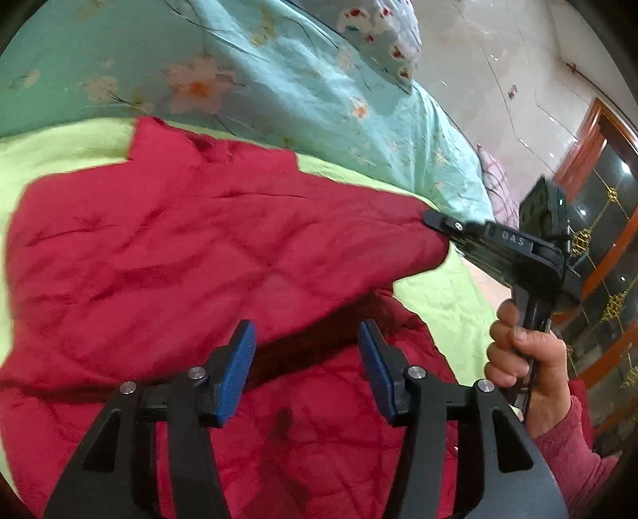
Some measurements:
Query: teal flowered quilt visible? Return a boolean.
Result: True
